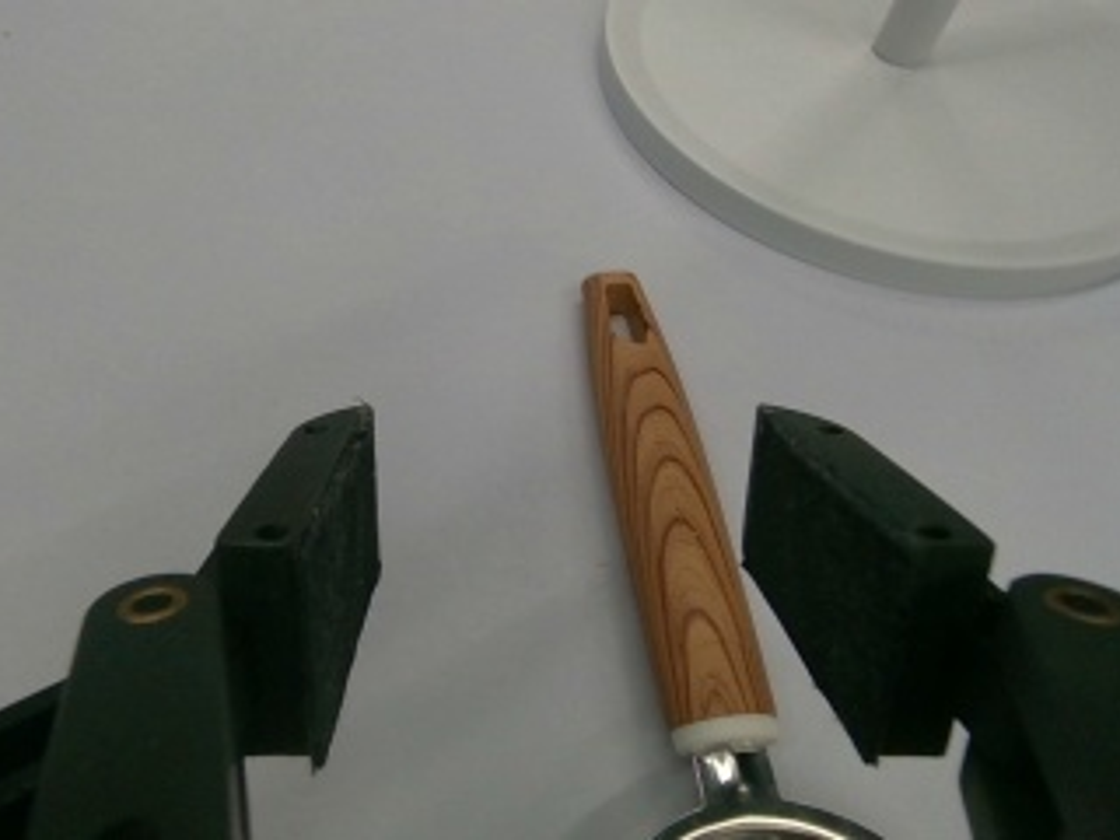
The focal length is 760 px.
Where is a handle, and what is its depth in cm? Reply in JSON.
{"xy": [680, 554], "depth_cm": 15.0}
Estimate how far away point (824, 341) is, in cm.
20.6
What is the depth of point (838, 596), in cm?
8.2
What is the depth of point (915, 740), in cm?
7.4
